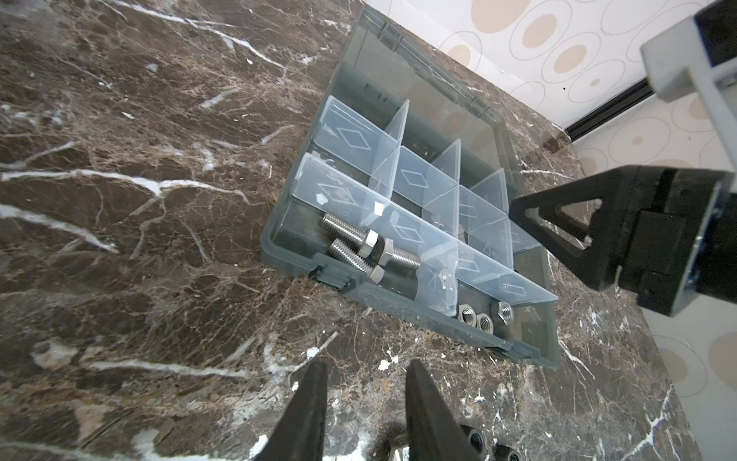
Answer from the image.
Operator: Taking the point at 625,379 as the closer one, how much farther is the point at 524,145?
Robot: 4.7 inches
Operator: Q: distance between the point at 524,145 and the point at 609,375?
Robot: 15.1 inches
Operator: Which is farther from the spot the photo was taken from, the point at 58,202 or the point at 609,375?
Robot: the point at 609,375
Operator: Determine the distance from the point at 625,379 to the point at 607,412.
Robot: 3.6 inches
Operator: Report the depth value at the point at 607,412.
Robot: 13.5 inches
